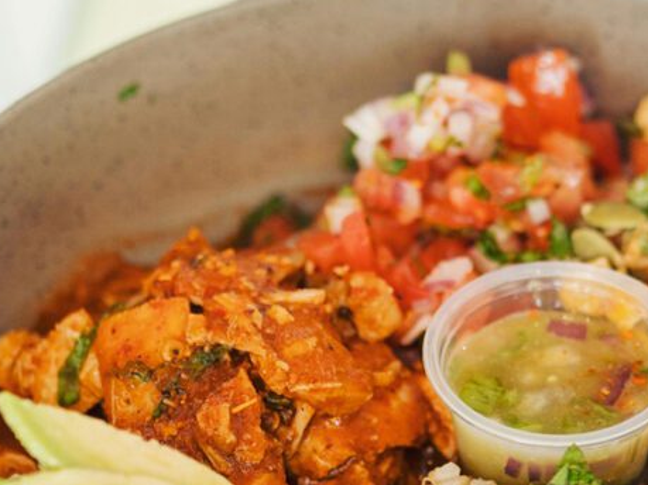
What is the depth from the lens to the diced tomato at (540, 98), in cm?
59.4
